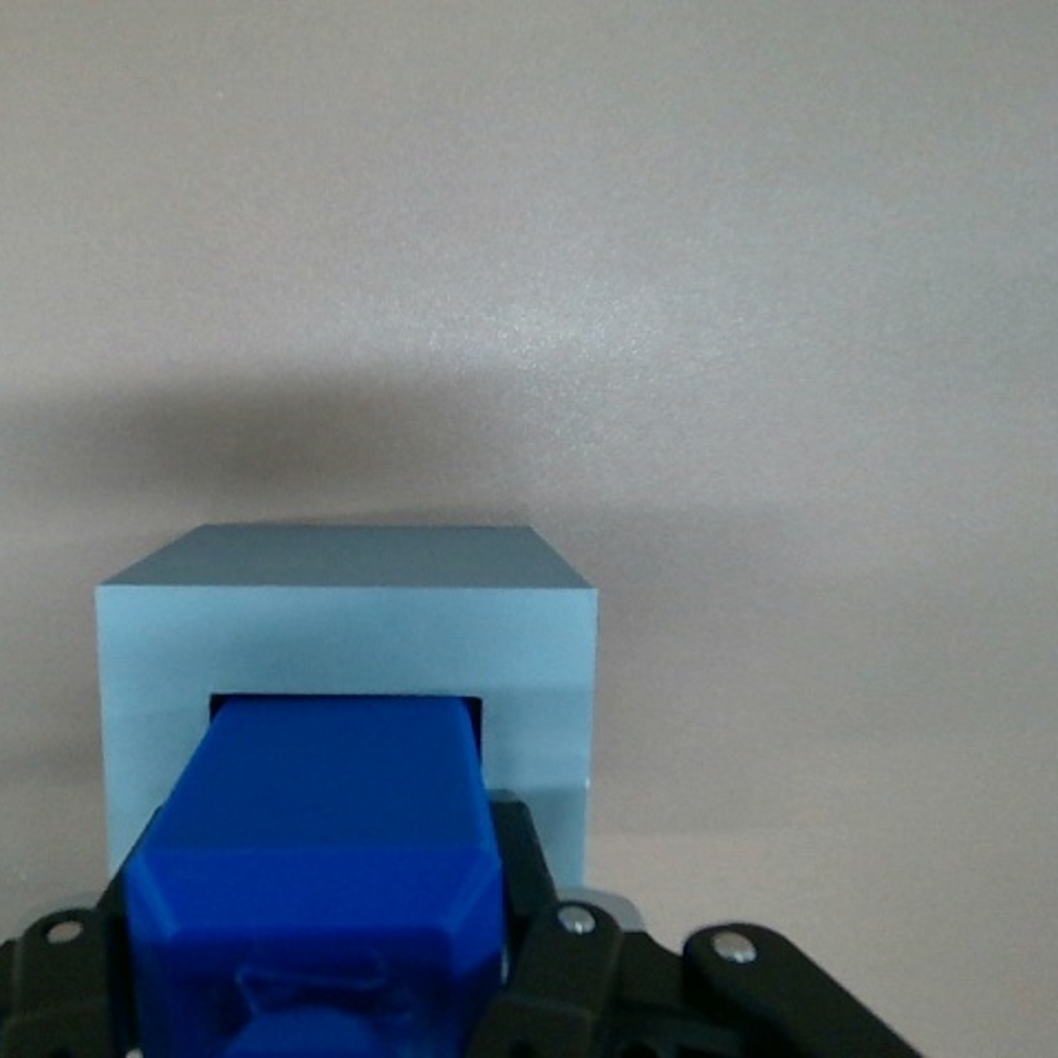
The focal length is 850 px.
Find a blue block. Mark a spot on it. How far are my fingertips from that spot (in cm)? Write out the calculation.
Where the fingertips would meet: at (348, 822), depth ≈ 15.5 cm
Blue block: at (316, 913), depth ≈ 9.9 cm
Forward = object depth - fingertip depth = 9.9 - 15.5 = -5.6 cm
Right of the fingertips ≈ 0.0 cm
Down from the fingertips ≈ -0.8 cm
Total distance = sqrt(forward^2 + right^2 + down^2) = sqrt((-5.6)^2 + 0.0^2 + (-0.8)^2) = 5.7 cm
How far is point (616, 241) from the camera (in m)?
0.220
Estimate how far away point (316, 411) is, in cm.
22.7
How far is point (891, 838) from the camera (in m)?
0.245
